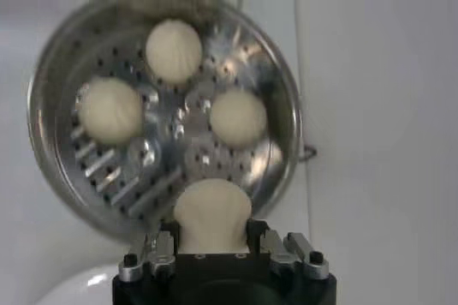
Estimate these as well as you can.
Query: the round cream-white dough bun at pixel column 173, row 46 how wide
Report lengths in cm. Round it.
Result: 7 cm.
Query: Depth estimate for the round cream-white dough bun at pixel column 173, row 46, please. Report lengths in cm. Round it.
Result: 34 cm.
